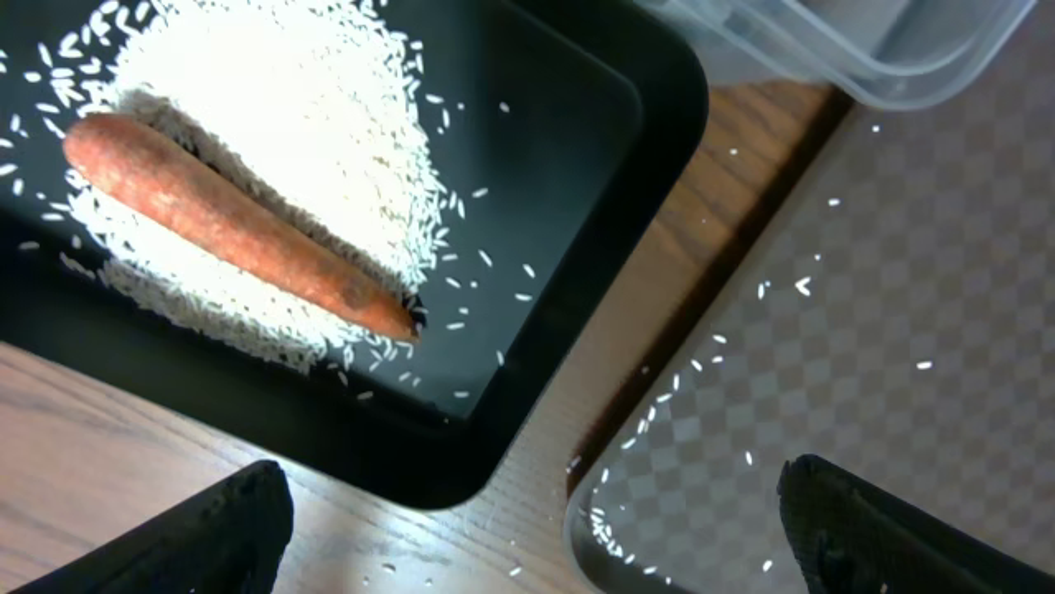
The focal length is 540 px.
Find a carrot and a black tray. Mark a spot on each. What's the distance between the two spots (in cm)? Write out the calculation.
Carrot: at (134, 164), depth: about 16.9 cm
Black tray: at (577, 157), depth: about 20.6 cm
Difference in the image plane: about 14.5 cm
Depth difference = 20.6 - 16.9 = 3.7 cm
Total distance = sqrt(difference in the image plane^2 + depth difference^2) = sqrt(14.5^2 + 3.7^2) = 15.0 cm
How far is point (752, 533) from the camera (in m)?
0.264
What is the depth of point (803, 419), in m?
0.247
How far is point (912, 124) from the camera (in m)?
0.211
